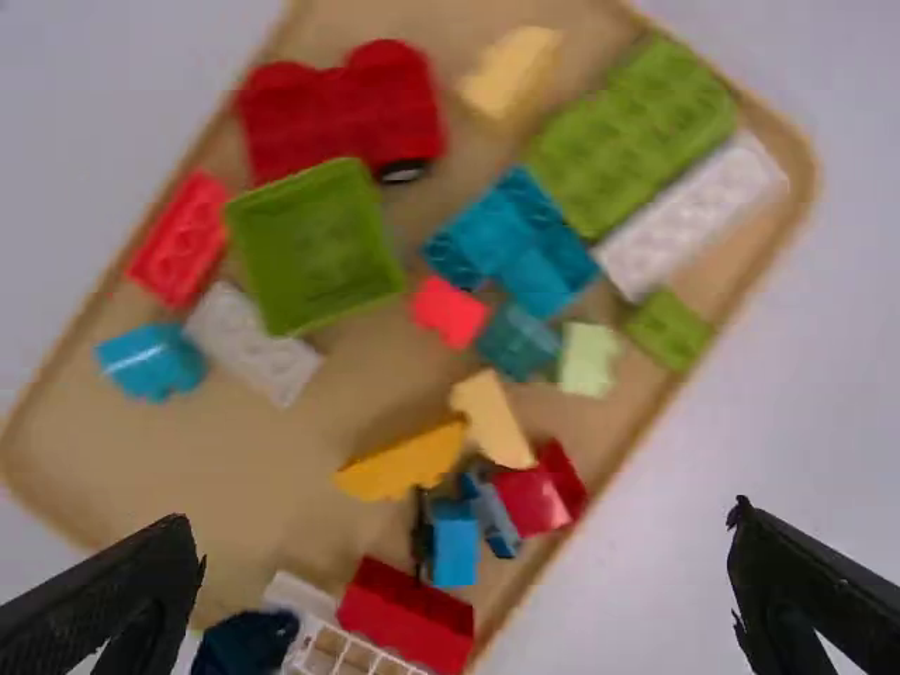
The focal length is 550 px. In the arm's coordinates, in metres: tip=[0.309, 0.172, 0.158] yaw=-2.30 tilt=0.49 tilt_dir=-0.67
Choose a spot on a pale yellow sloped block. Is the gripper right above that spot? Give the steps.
Pale yellow sloped block: at (491, 419)
Where the gripper would land: (475, 430)
Offset right in the picture ≈ 0.007 m
Offset up in the picture ≈ 0.005 m
Picture right, in the arm's axes = (cos(yaw), sin(yaw)) = (cos(-2.30), sin(-2.30)) = (-0.666, -0.746)
Picture up, in the arm's axes = (-sin(yaw), cos(yaw)) = (0.746, -0.666)
Move = offset right · picture right + offset up · picture up = 0.007 · (-0.666, -0.746) + 0.005 · (0.746, -0.666) = (-0.001, -0.009) m
Target = tip + move = (0.309, 0.172) + (-0.001, -0.009) = (0.308, 0.163) m
Distance to move = √((-0.001)² + (-0.009)²) = 0.009 m
Lined up (within 0.02 m)? 0.009 < 0.02, so yes
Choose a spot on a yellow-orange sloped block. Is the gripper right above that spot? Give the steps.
Yellow-orange sloped block: at (404, 463)
Where the gripper would land: (475, 430)
Offset right in the picture ≈ -0.033 m
Offset up in the picture ≈ -0.014 m
Picture right, in the arm's axes = (cos(yaw), sin(yaw)) = (cos(-2.30), sin(-2.30)) = (-0.666, -0.746)
Picture up, in the arm's axes = (-sin(yaw), cos(yaw)) = (0.746, -0.666)
Move = offset right · picture right + offset up · picture up = -0.033 · (-0.666, -0.746) + (-0.014) · (0.746, -0.666) = (0.012, 0.034) m
Target = tip + move = (0.309, 0.172) + (0.012, 0.034) = (0.321, 0.206) m
Distance to move = √(0.012² + 0.034²) = 0.036 m
Lined up (within 0.02 m)? 0.036 ≥ 0.02, so no
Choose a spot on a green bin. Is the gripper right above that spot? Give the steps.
Green bin: at (312, 246)
Where the gripper would land: (475, 430)
Offset right in the picture ≈ -0.071 m
Offset up in the picture ≈ 0.083 m
Picture right, in the arm's axes = (cos(yaw), sin(yaw)) = (cos(-2.30), sin(-2.30)) = (-0.666, -0.746)
Picture up, in the arm's axes = (-sin(yaw), cos(yaw)) = (0.746, -0.666)
Move = offset right · picture right + offset up · picture up = -0.071 · (-0.666, -0.746) + 0.083 · (0.746, -0.666) = (0.109, -0.002) m
Target = tip + move = (0.309, 0.172) + (0.109, -0.002) = (0.418, 0.170) m
Distance to move = √(0.109² + (-0.002)²) = 0.109 m
Lined up (within 0.02 m)? 0.109 ≥ 0.02, so no
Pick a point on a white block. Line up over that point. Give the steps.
White block: at (692, 211)
Where the gripper would land: (475, 430)
Offset right in the picture ≈ 0.103 m
Offset up in the picture ≈ 0.101 m
Picture right, in the arm's axes = (cos(yaw), sin(yaw)) = (cos(-2.30), sin(-2.30)) = (-0.666, -0.746)
Picture up, in the arm's axes = (-sin(yaw), cos(yaw)) = (0.746, -0.666)
Move = offset right · picture right + offset up · picture up = 0.103 · (-0.666, -0.746) + 0.101 · (0.746, -0.666) = (0.007, -0.144) m
Target = tip + move = (0.309, 0.172) + (0.007, -0.144) = (0.316, 0.028) m
Distance to move = √(0.007² + (-0.144)²) = 0.144 m
Lined up to begin with (within 0.02 m)? 0.144 ≥ 0.02, so no
